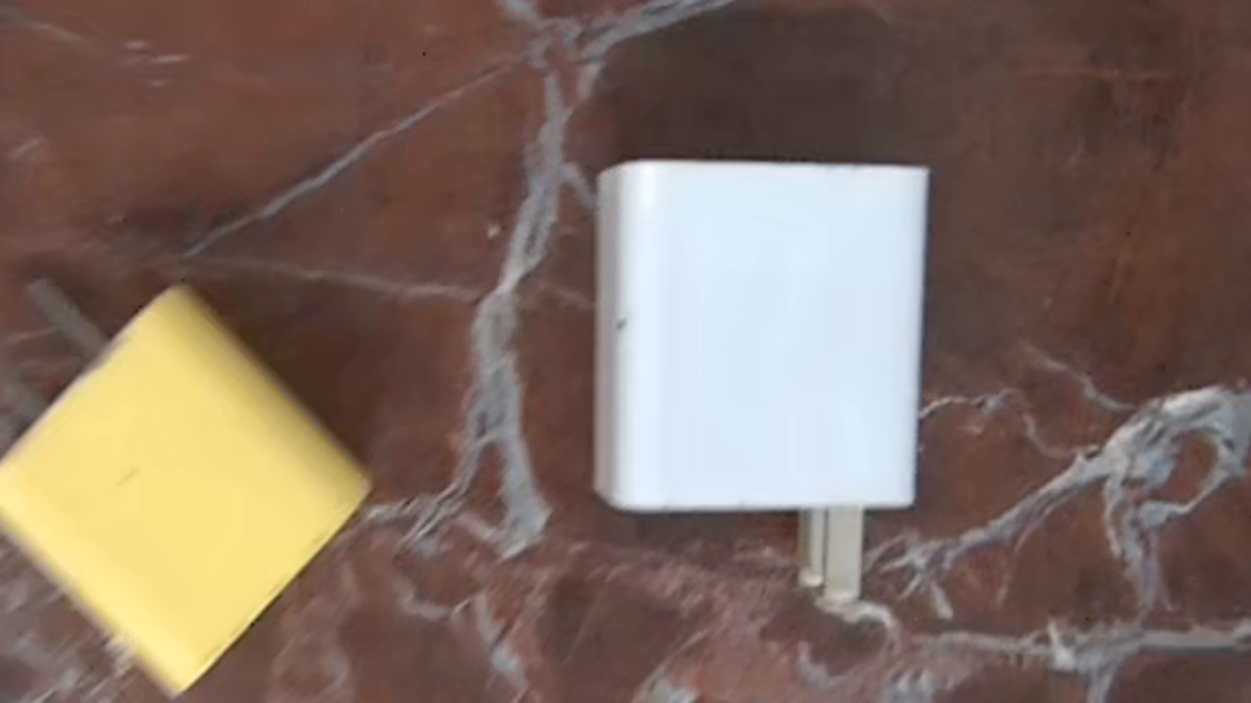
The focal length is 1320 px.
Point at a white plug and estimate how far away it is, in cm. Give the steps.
Location: (758, 337)
Opposite edges: (595, 380), (921, 385)
Size in pixels = sqrt((921 - 595)^2 + (385 - 380)^2) = 326 px
Real size: about 5.2 cm
Distance from the camera = focal length * real size / size in pixels = 1320 * 5.2 / 326 = 21.1 cm
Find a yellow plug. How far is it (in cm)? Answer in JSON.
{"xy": [168, 489], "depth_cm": 19.6}
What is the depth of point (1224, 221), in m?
0.24
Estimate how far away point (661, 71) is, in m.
0.23
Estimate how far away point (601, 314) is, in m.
0.23
